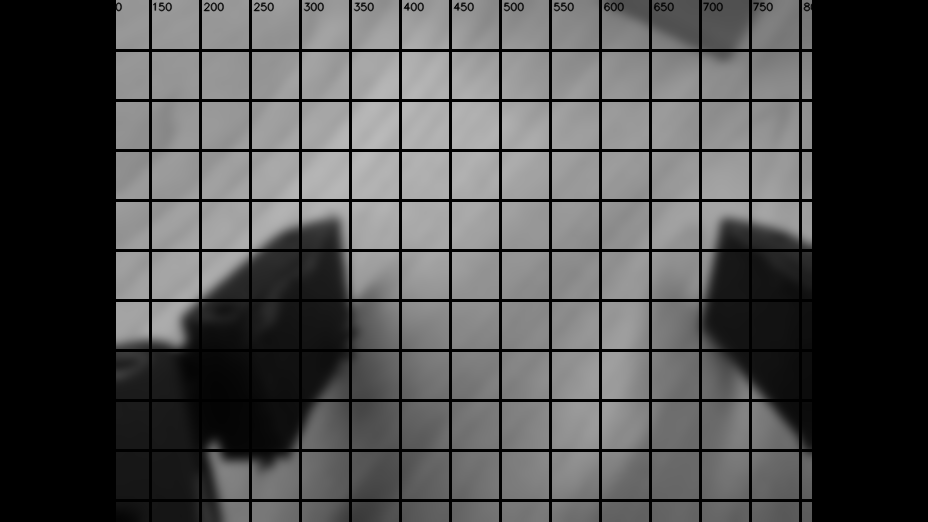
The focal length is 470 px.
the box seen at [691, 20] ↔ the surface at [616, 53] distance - 0.021 metres
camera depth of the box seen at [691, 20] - 0.126 metres
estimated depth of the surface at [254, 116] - 0.128 metres
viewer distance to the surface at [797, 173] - 0.112 metres
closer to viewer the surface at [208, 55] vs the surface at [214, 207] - The surface at [214, 207]
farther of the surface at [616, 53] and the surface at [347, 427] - The surface at [616, 53]
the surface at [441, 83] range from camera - 0.129 metres
